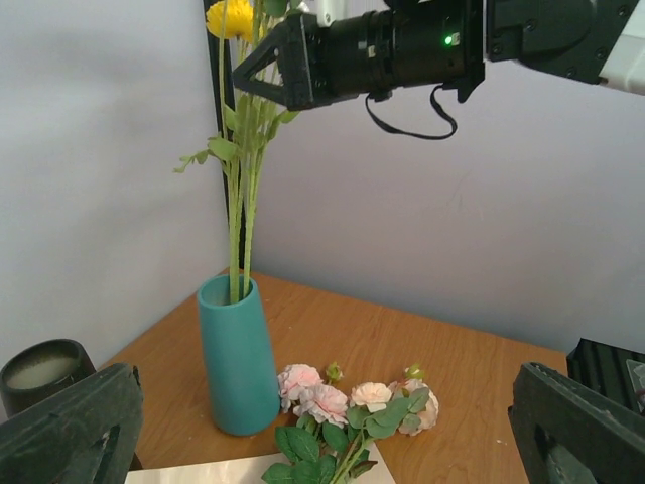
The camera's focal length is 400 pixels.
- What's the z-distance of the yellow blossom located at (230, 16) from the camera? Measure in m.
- Close to 0.417 m.
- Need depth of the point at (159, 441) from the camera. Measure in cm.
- 52.9 cm.
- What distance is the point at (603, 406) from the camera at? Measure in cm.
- The camera is 6.8 cm from the point at (603, 406).
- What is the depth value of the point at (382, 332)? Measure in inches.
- About 28.5 in.
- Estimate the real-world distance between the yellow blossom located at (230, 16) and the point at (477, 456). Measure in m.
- Straight line: 0.605 m.
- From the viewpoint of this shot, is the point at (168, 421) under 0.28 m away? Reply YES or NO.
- NO.
